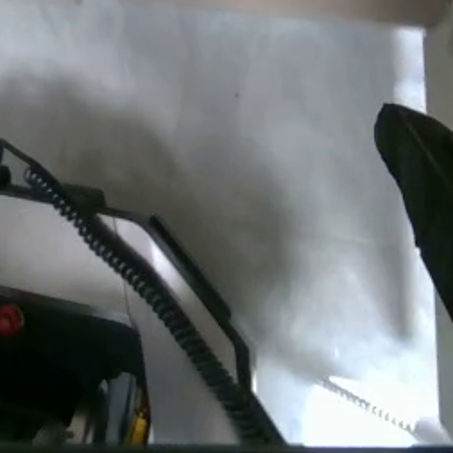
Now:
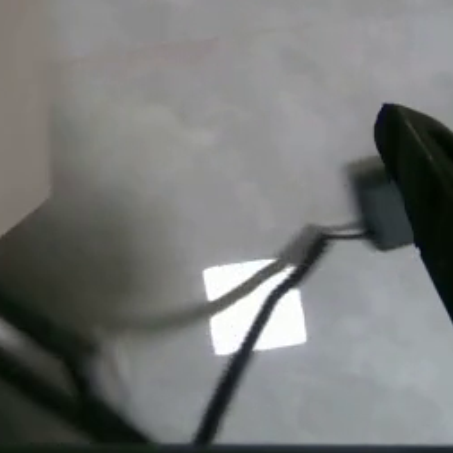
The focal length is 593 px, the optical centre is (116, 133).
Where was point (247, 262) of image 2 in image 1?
out of view
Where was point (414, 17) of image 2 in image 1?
out of view
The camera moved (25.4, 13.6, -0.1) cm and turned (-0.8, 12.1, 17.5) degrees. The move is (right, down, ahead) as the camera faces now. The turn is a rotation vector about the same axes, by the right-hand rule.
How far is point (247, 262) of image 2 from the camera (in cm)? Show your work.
In image 1: out of view, so can't triangulate
Depth by eye ≈ 77.2 cm
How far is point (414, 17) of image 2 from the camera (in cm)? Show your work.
In image 1: out of view, so can't triangulate
Depth by eye ≈ 77.5 cm
